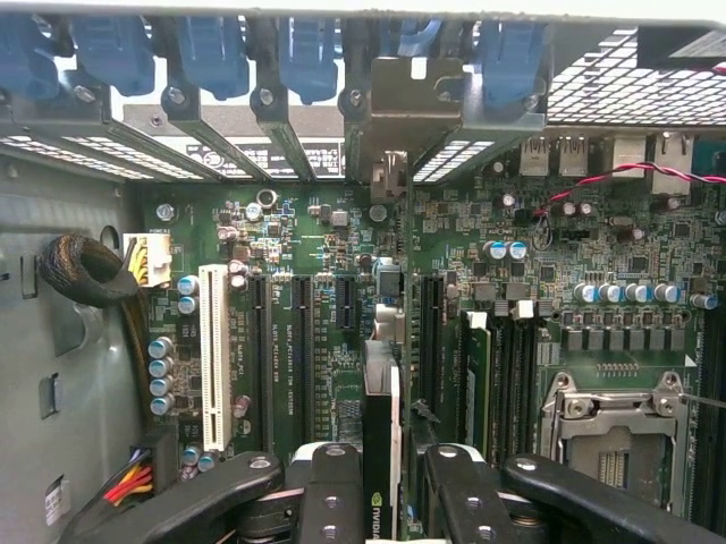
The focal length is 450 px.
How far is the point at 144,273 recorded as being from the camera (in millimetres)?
187

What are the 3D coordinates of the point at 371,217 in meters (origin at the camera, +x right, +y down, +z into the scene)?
(0.004, -0.029, 0.212)

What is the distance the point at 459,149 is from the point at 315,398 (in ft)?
0.462

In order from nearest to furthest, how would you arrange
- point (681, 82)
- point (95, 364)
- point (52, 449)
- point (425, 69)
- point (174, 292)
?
point (425, 69), point (681, 82), point (52, 449), point (95, 364), point (174, 292)

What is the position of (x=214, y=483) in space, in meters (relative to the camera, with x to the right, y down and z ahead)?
(-0.030, 0.042, 0.091)

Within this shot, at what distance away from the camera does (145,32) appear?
3.60 inches

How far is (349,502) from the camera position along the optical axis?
0.085 meters

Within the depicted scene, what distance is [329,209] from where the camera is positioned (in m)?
0.212

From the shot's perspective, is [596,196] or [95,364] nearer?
[95,364]

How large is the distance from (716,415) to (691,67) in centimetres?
21.1

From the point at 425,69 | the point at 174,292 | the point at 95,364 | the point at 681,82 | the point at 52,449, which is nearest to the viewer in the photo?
the point at 425,69

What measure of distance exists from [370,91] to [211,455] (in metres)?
0.187

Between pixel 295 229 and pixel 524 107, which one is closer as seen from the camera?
pixel 524 107

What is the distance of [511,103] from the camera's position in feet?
0.334

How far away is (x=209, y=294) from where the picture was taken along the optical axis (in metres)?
0.203

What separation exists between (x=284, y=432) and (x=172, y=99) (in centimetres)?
16.6

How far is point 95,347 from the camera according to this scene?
0.184 meters

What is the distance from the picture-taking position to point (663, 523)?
0.079 m

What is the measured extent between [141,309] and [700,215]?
274 mm

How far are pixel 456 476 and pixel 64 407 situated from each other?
0.483ft

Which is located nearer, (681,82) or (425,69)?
(425,69)

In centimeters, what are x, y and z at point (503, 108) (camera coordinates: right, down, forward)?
(3.3, -3.9, 10.3)

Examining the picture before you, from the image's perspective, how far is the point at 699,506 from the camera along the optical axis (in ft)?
0.751
